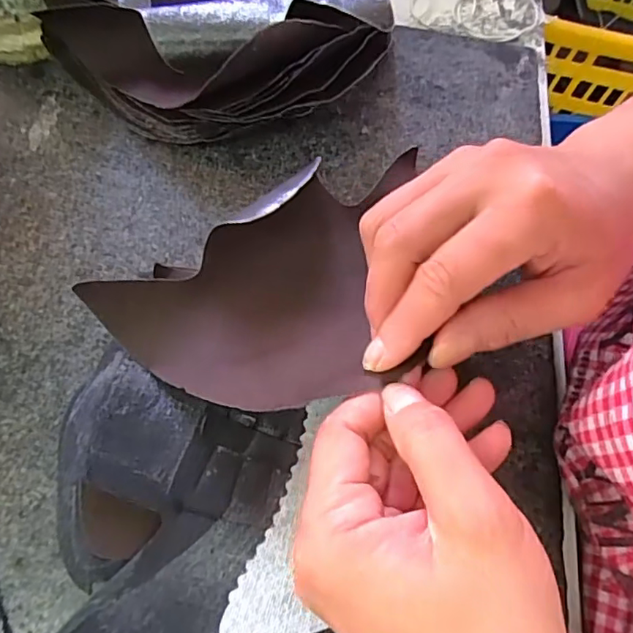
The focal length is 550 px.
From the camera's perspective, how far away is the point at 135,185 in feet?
1.030

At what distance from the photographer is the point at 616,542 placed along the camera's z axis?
8.66 inches

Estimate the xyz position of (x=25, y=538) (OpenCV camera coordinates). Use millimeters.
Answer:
(-134, 102, 258)

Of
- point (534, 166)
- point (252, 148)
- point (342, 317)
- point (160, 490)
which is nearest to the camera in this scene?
point (534, 166)

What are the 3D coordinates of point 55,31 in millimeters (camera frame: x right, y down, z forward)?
(-153, -167, 308)

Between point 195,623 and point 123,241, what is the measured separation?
0.628 feet

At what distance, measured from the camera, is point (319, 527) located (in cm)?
18.4

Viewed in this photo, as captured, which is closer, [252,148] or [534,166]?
[534,166]

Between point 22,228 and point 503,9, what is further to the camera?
point 503,9

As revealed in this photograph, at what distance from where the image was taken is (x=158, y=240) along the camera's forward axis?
0.305 meters

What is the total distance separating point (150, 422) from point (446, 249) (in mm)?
153

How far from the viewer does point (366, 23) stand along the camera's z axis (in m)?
0.304

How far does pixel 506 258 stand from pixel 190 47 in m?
0.221

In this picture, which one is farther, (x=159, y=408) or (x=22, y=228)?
(x=22, y=228)

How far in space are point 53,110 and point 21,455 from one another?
7.98 inches

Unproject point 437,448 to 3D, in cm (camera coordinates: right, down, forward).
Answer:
(4.0, 4.3, 18.6)

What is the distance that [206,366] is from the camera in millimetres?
258

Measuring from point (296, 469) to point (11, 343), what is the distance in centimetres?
16.1

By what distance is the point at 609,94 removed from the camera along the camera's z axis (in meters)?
0.678

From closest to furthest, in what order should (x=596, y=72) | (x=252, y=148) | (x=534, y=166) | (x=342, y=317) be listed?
(x=534, y=166), (x=342, y=317), (x=252, y=148), (x=596, y=72)

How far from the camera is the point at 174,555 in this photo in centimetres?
24.7

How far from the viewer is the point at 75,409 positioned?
24.5 cm

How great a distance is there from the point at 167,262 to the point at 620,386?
22.3 centimetres
